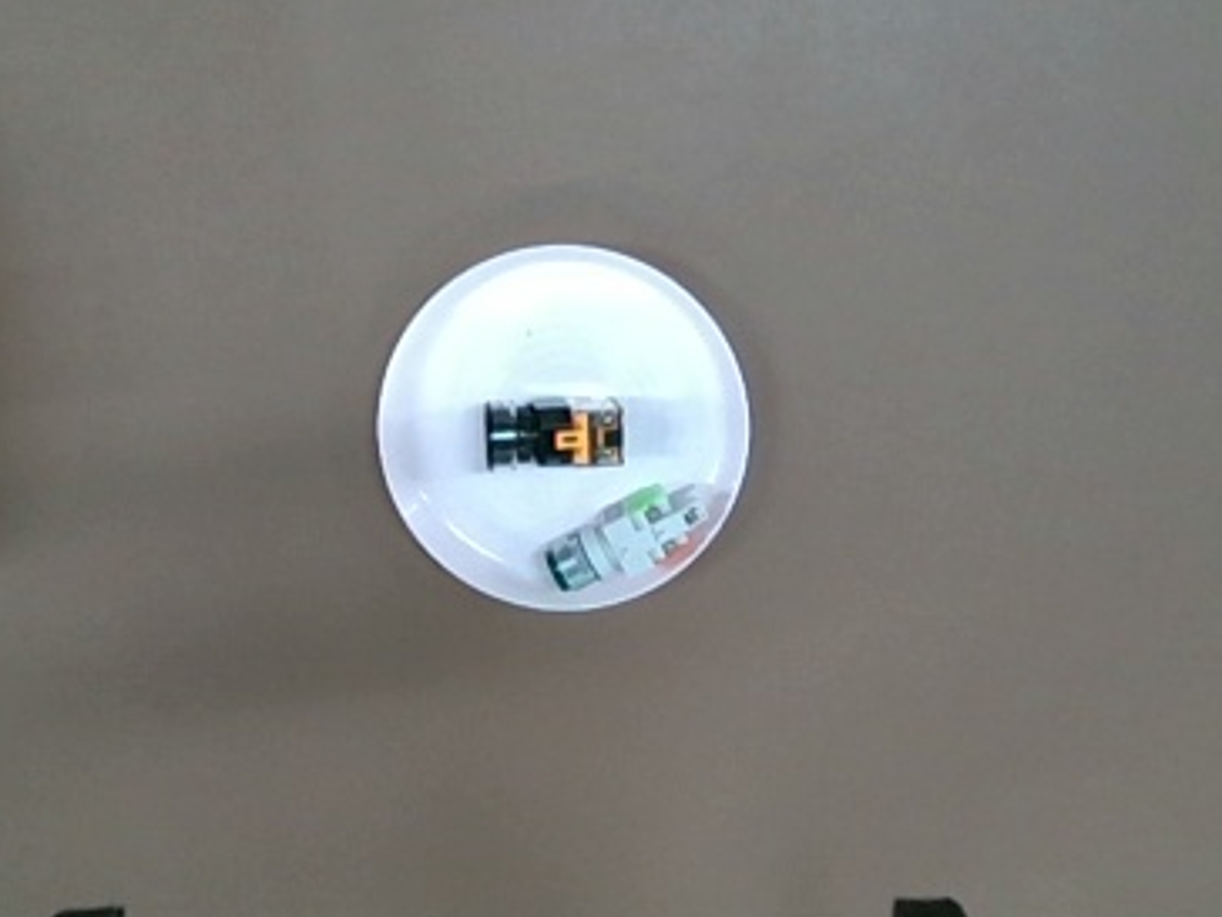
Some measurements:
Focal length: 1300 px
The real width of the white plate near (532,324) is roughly 18 centimeters.
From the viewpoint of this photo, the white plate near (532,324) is 65 centimeters away.
